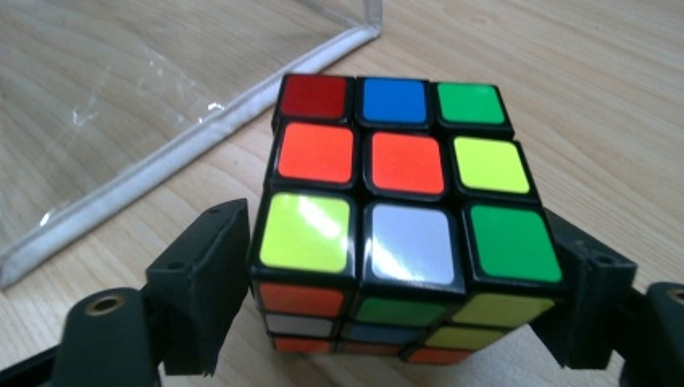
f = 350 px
Tell me if the colour puzzle cube would slide into a 11 centimeters opening without touching the sides. Return JSON. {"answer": true}
